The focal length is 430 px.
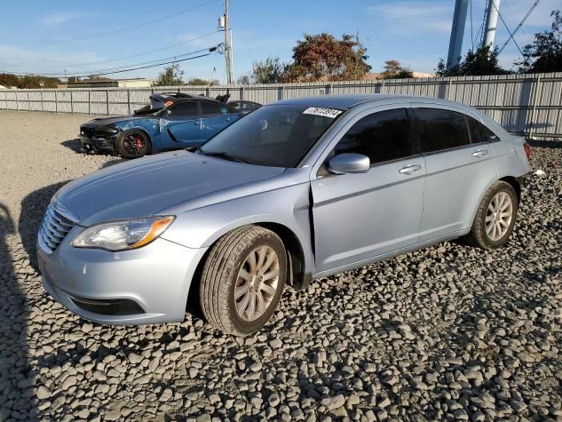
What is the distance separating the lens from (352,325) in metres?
3.12

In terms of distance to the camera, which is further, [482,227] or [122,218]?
[482,227]

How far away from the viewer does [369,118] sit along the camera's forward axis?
3535mm

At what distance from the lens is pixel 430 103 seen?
3.99 m

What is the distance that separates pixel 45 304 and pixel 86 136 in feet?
25.6

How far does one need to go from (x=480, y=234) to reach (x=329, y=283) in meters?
1.72

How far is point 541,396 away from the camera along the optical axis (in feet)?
7.85

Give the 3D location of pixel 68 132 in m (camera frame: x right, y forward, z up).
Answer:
(-8.36, 16.83, 3.08)

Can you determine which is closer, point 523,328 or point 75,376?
point 75,376

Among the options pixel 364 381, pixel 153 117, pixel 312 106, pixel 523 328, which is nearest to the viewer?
pixel 364 381

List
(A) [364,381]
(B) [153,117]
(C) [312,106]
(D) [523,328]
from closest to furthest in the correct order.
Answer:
(A) [364,381] → (D) [523,328] → (C) [312,106] → (B) [153,117]

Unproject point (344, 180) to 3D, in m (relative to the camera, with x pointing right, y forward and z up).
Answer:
(0.48, 3.21, 0.23)

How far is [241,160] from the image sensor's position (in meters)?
3.46

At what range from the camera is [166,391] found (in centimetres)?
242

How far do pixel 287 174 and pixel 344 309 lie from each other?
1.17 m

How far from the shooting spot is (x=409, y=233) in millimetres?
3697

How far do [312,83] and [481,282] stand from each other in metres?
16.4

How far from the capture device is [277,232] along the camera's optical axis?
309 centimetres

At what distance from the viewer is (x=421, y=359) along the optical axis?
2.73m

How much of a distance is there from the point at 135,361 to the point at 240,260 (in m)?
0.90

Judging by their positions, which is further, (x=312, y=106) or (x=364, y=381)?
(x=312, y=106)

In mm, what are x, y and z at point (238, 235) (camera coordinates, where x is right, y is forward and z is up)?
(-277, 2773, -161)

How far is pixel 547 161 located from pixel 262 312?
8722 mm
